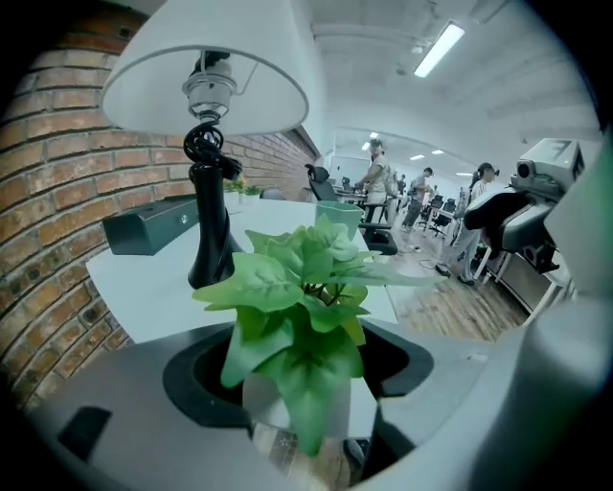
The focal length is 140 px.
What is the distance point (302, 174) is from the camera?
2048 mm

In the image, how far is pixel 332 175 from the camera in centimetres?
401.3

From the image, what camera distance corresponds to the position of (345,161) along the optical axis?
3.755m

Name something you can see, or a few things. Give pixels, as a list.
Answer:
- potted plant [306,289]

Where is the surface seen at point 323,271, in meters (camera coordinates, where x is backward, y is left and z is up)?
(-0.094, -0.011, -0.016)

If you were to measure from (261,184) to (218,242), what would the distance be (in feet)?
3.279

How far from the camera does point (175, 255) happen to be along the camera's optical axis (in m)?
0.216

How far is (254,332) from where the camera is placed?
72 mm

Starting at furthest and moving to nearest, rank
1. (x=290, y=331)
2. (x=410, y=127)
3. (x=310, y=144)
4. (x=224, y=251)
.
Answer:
1. (x=410, y=127)
2. (x=310, y=144)
3. (x=224, y=251)
4. (x=290, y=331)

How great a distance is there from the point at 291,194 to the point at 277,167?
1.831 feet

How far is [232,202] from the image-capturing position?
532mm

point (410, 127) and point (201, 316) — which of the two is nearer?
point (201, 316)

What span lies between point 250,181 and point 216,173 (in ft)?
2.808

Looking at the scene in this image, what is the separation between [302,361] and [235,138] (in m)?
0.932

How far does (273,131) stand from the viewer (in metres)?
0.148

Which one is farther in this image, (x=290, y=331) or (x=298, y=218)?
(x=298, y=218)

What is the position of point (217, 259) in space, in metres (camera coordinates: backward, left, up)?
(-0.162, 0.108, -0.015)

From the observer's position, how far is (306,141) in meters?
1.774
